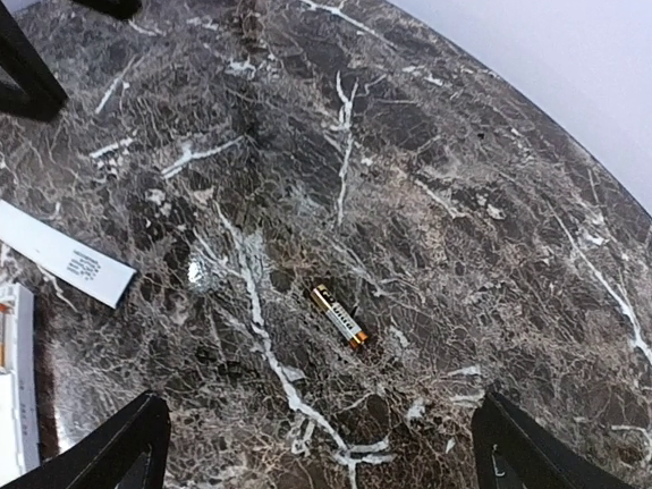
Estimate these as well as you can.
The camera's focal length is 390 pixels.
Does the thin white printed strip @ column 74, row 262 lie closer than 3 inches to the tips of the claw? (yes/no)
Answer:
No.
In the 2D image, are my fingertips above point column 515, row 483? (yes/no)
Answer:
Yes.
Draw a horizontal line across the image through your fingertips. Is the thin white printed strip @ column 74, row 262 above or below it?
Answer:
Above.
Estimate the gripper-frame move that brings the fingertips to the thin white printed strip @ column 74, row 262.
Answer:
Left 6.5 inches / down 1.3 inches / forward 5.0 inches.
